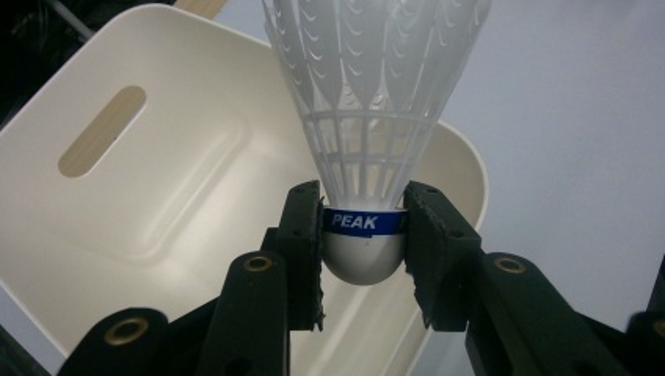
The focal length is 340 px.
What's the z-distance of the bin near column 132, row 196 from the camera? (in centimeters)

30

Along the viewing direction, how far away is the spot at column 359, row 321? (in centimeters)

28

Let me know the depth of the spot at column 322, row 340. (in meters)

0.28

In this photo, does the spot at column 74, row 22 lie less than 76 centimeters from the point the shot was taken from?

No

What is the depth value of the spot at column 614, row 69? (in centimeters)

31

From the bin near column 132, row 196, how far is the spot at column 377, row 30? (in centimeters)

29

